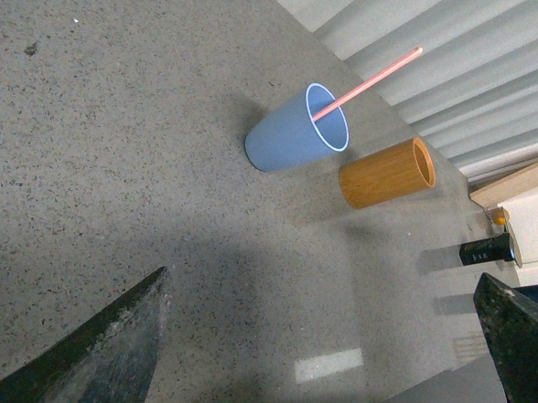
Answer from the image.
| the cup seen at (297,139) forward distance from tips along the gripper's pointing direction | 28 cm |
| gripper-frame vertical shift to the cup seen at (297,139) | down 5 cm |
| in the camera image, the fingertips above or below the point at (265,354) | above |
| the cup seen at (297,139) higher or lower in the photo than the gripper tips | higher |
